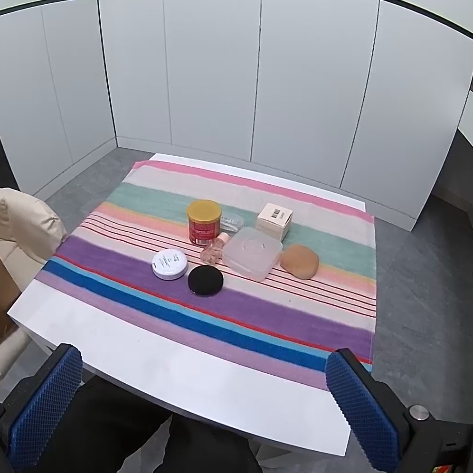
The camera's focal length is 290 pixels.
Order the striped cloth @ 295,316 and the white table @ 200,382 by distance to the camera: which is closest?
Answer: white table
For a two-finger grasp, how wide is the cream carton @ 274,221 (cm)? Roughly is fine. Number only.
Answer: 6
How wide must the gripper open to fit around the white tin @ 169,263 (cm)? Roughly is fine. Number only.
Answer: 6
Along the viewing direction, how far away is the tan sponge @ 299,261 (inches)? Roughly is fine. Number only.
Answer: 18
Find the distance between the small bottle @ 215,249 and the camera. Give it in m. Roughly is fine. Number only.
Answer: 0.48
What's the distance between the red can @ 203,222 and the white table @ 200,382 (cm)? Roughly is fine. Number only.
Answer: 24
